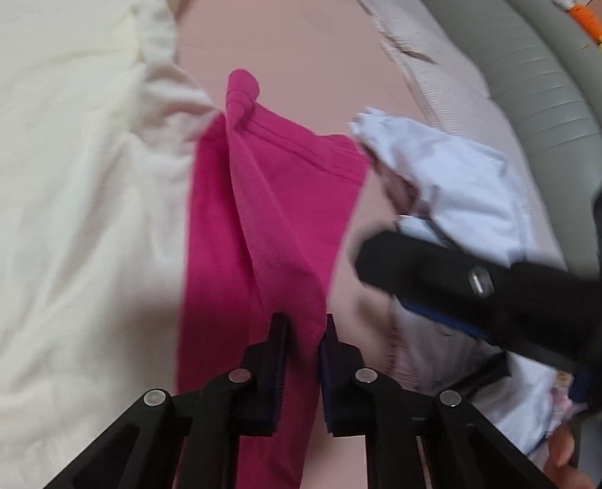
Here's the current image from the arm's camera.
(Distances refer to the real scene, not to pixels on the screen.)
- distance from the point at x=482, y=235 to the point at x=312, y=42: 0.255 m
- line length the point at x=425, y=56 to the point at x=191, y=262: 0.587 m
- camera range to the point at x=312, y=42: 0.244 m
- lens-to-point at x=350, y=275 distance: 0.179 m
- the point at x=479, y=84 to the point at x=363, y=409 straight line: 0.795 m
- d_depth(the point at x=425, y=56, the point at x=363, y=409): 0.368 m
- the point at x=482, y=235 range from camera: 0.188 m
